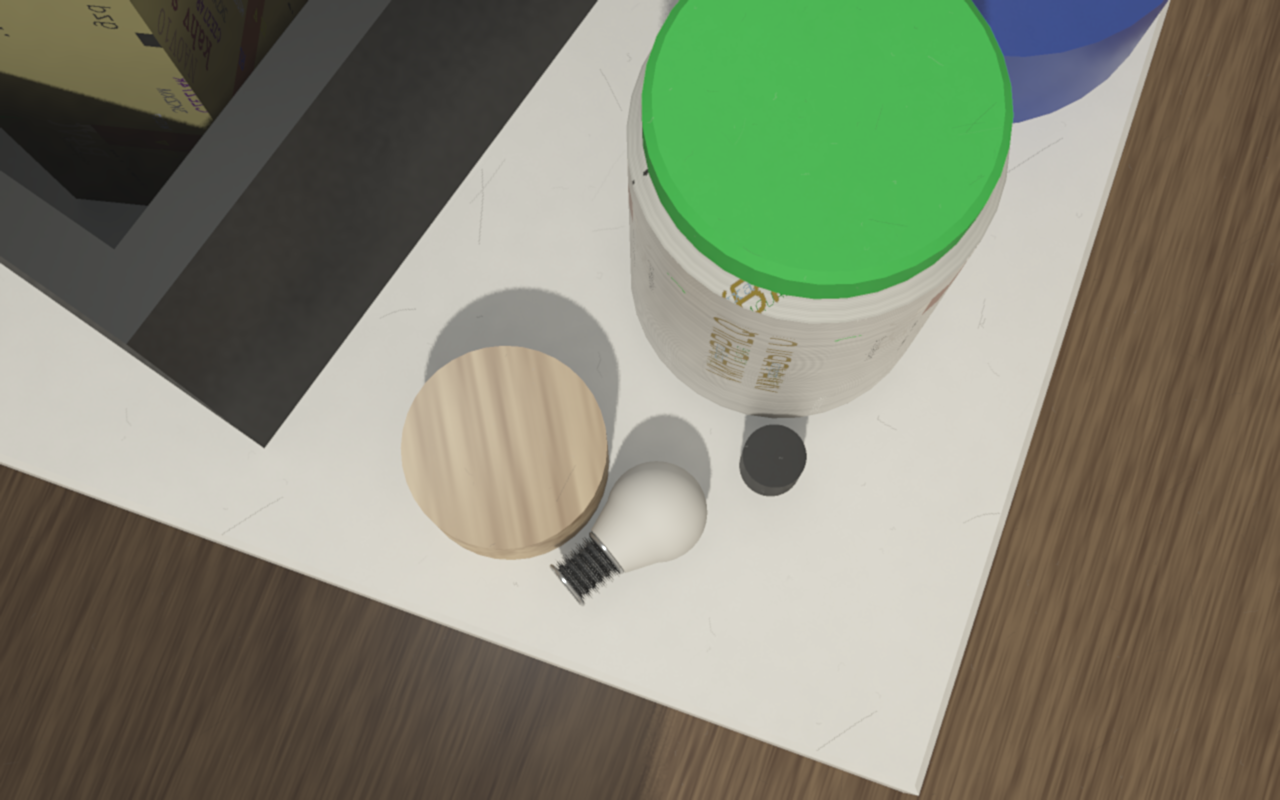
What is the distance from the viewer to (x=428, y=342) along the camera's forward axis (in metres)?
0.447

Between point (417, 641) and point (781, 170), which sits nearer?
point (781, 170)

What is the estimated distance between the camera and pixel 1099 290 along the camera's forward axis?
136.8cm

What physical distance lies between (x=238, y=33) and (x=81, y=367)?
0.362ft

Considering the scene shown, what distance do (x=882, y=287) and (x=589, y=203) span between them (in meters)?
0.145

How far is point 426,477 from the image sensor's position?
414 millimetres

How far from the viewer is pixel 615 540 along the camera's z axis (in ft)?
1.362

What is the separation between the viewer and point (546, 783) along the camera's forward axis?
1291mm

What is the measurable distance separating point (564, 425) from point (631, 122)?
98 mm

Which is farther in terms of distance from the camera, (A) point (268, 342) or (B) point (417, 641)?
(B) point (417, 641)

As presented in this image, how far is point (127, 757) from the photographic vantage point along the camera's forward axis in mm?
1296

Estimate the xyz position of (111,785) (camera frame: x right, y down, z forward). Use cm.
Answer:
(-41.0, 29.9, 129.2)

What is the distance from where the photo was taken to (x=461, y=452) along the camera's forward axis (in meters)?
0.415

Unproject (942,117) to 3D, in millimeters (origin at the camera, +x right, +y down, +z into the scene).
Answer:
(59, -55, 324)

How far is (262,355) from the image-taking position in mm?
396

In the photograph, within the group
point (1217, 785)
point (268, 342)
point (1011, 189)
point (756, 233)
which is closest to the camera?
point (756, 233)

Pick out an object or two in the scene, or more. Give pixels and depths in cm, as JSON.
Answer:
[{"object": "cap", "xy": [772, 460], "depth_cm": 42.4}, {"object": "bulb", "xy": [638, 527], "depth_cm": 41.3}]

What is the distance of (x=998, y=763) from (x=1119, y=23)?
3.182 ft
